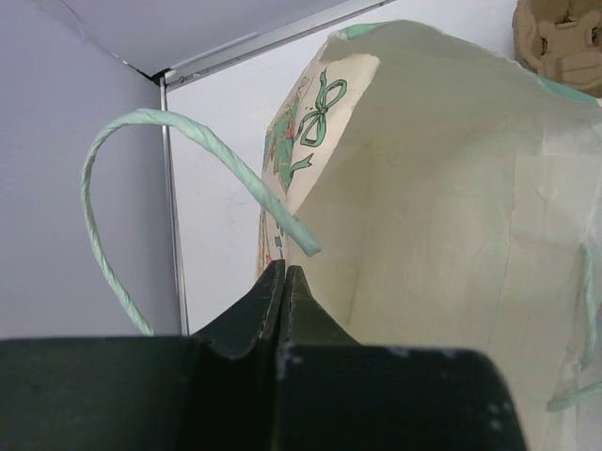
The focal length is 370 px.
camera depth of pixel (543, 65) (meters): 0.361
depth to pixel (69, 165) (meters): 0.488
pixel (238, 31) distance to camera (meters): 0.580
pixel (137, 241) z distance from camera (meters): 0.576
depth of pixel (355, 19) (meters): 0.517
sensor-to-pixel (187, 239) distance (meters): 0.584
